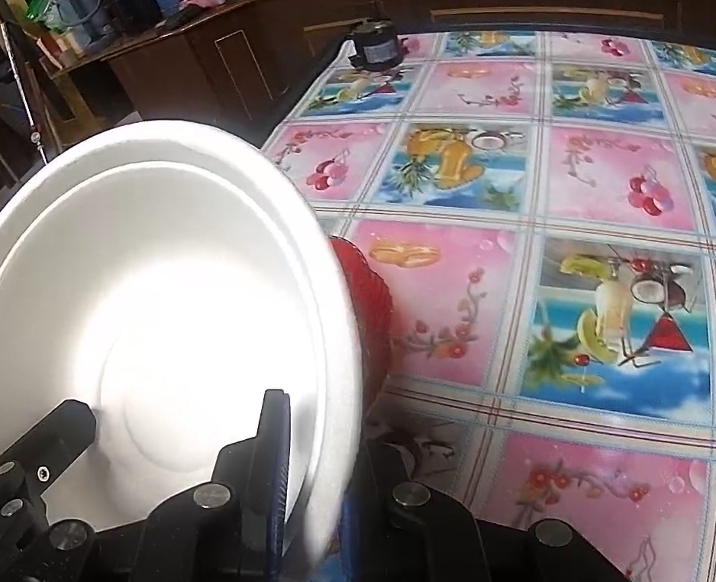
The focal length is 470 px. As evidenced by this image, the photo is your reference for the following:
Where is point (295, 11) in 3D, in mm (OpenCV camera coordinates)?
(-173, -855, 1251)

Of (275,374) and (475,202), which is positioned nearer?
(275,374)

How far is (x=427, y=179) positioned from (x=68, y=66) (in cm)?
181.5

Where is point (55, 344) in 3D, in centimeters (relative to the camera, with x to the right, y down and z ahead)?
(-11.1, 2.1, 14.8)

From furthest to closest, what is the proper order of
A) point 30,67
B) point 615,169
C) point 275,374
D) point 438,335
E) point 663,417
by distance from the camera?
point 30,67 > point 615,169 > point 438,335 > point 663,417 > point 275,374

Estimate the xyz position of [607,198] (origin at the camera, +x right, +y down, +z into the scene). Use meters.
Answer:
(0.196, -0.069, 0.325)

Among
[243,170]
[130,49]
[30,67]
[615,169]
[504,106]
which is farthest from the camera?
[30,67]

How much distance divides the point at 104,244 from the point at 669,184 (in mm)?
393

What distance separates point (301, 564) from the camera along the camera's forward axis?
8.4 cm

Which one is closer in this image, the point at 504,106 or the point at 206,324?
the point at 206,324

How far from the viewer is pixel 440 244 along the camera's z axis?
338 millimetres

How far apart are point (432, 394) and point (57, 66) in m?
2.03

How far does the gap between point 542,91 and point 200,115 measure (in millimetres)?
1373

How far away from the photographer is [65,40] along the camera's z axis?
1415 mm

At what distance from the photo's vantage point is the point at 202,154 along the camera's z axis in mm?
120

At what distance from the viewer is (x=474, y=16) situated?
1.11m

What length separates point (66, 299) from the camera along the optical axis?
147mm

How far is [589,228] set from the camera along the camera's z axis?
0.31 m

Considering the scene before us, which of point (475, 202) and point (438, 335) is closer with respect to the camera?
point (438, 335)

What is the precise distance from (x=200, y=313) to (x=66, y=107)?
225.1cm

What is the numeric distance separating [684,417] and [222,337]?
0.24 m

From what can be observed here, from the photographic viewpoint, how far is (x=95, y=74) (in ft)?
5.46

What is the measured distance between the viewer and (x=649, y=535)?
178 mm
